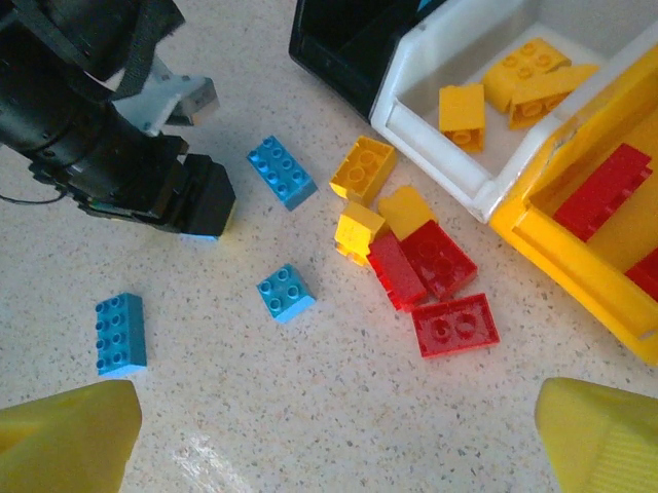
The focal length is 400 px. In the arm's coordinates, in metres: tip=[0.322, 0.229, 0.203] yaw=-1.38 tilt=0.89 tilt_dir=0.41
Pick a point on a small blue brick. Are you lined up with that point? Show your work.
Small blue brick: at (291, 184)
Spot straight below the gripper: (414, 413)
Gap right in the image ≈ -0.082 m
Gap up in the image ≈ 0.176 m
Image right, in the arm's axes = (cos(yaw), sin(yaw)) = (cos(-1.38), sin(-1.38)) = (0.190, -0.982)
Image up, in the arm's axes = (-sin(yaw), cos(yaw)) = (0.982, 0.190)
Move = gap right · image right + gap up · image up = -0.082 · (0.190, -0.982) + 0.176 · (0.982, 0.190) = (0.157, 0.114) m
Goal = tip + move = (0.322, 0.229) + (0.157, 0.114) = (0.479, 0.343) m
Length of the move = √(0.157² + 0.114²) = 0.194 m
Lined up (within 0.02 m)? 0.194 ≥ 0.02, so no
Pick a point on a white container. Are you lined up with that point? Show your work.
White container: at (465, 36)
Spot straight below the gripper: (414, 413)
Gap right in the image ≈ 0.065 m
Gap up in the image ≈ 0.254 m
Image right, in the arm's axes = (cos(yaw), sin(yaw)) = (cos(-1.38), sin(-1.38)) = (0.190, -0.982)
Image up, in the arm's axes = (-sin(yaw), cos(yaw)) = (0.982, 0.190)
Move = gap right · image right + gap up · image up = 0.065 · (0.190, -0.982) + 0.254 · (0.982, 0.190) = (0.262, -0.016) m
Goal = tip + move = (0.322, 0.229) + (0.262, -0.016) = (0.584, 0.213) m
Length of the move = √(0.262² + (-0.016)²) = 0.262 m
Lined up (within 0.02 m)? 0.262 ≥ 0.02, so no
